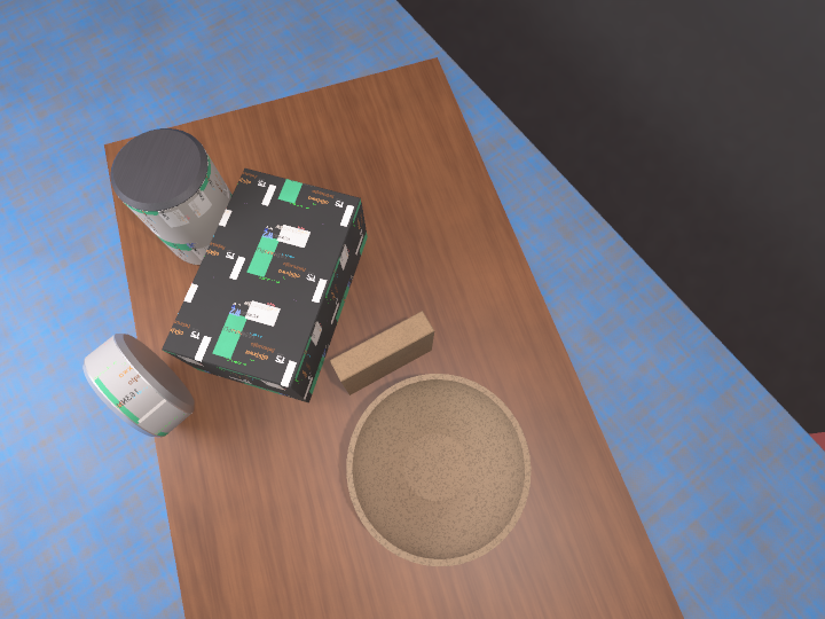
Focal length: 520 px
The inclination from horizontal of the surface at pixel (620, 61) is 90 deg.
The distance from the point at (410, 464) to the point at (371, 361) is 10.0 cm.
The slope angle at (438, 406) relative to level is 44 deg.
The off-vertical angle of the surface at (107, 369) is 82 deg.
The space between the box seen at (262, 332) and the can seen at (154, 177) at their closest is 0.8 cm.
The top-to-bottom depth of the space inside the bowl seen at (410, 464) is 4.4 cm.
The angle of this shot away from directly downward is 19 deg.
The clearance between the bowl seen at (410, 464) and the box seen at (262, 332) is 5.1 cm.
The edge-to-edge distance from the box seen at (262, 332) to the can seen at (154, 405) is 1.6 cm.
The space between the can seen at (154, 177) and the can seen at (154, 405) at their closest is 8.4 cm.
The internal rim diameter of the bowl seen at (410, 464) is 12.9 cm.
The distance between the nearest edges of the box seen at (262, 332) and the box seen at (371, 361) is 1.8 cm.
